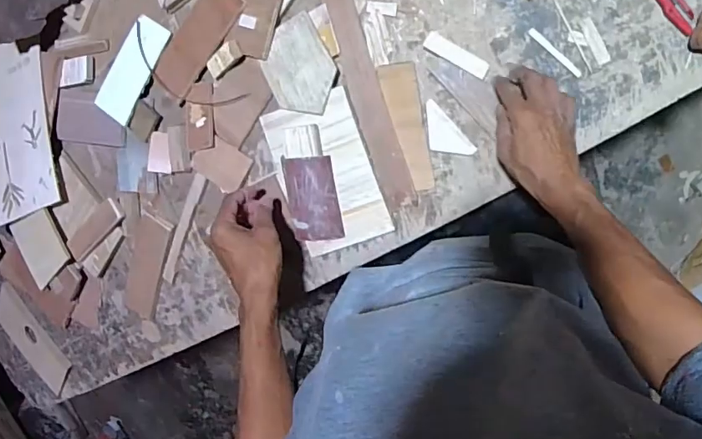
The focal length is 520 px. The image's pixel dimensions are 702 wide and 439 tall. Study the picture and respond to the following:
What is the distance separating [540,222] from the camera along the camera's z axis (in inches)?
23.08

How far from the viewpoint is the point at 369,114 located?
0.612 m

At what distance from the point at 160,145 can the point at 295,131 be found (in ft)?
0.714

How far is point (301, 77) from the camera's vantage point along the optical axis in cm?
60.8

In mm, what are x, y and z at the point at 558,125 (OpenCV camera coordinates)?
(215, -97, 498)

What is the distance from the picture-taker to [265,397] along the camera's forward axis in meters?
0.469

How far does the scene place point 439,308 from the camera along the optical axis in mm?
373

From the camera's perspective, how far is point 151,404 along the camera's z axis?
219.6cm

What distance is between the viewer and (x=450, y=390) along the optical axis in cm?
29.4

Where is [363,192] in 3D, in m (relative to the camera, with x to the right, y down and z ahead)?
(0.015, -0.032, 0.623)

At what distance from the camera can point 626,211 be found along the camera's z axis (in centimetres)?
133.3

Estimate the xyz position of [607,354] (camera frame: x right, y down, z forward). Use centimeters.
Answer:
(20.1, 11.9, 37.6)

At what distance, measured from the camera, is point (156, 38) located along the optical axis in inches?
26.09
